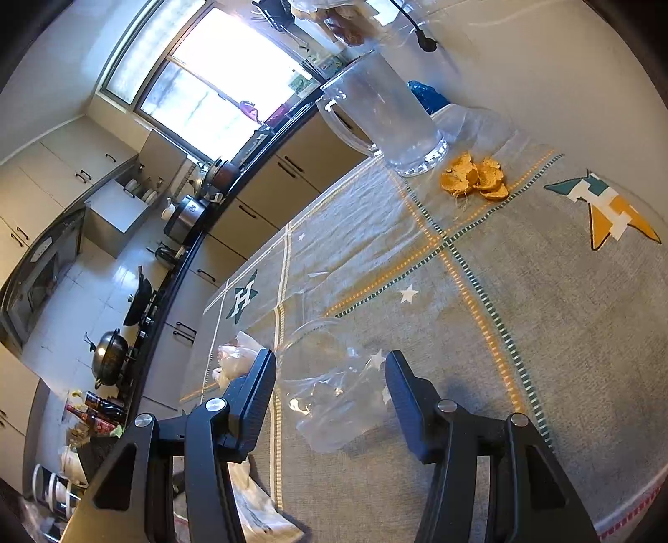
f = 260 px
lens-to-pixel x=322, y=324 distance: 25.5 centimeters.
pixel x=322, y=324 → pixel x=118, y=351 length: 129.3 centimeters.
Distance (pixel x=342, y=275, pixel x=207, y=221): 163.4 centimeters.
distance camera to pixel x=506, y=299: 13.6 centimeters.
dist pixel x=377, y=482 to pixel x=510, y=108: 42.5 centimeters.
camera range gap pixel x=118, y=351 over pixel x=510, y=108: 73.1 centimeters.
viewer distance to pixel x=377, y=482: 13.0 centimeters.
